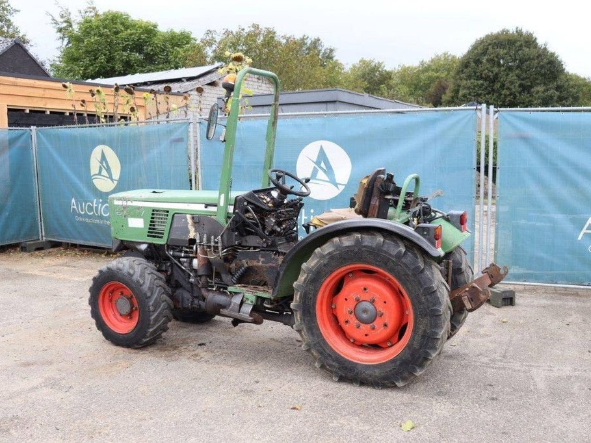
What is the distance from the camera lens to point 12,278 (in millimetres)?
8036

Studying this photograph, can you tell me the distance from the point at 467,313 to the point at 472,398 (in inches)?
33.3

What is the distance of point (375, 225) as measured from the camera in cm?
402

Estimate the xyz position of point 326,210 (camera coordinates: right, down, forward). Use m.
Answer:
(0.39, -0.14, 7.19)

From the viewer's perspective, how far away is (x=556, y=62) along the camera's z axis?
35.5 metres

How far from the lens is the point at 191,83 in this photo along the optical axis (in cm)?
1980

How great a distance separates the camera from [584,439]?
3.39 meters

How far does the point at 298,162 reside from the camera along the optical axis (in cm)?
734

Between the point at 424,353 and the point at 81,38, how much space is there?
127ft

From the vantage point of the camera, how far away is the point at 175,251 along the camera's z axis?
5.13 meters

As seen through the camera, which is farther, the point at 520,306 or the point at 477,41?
the point at 477,41

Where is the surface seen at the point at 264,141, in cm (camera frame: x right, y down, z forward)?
(-42, -107, 761)

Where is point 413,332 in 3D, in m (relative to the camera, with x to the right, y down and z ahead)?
(0.81, 0.76, 3.91)

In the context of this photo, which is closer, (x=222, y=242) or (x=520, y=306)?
(x=222, y=242)

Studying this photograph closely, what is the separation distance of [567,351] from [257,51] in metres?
26.7

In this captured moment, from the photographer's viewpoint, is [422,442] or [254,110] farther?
[254,110]

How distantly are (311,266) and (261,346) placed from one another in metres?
1.30

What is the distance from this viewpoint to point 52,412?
3817mm

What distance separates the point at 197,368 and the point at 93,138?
579cm

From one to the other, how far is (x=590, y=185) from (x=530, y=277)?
1.19m

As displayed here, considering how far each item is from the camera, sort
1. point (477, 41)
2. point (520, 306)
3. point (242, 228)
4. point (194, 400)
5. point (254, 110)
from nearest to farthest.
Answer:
1. point (194, 400)
2. point (242, 228)
3. point (520, 306)
4. point (254, 110)
5. point (477, 41)

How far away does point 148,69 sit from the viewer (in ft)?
122

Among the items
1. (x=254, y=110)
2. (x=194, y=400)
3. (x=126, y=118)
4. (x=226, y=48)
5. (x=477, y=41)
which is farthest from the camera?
(x=477, y=41)
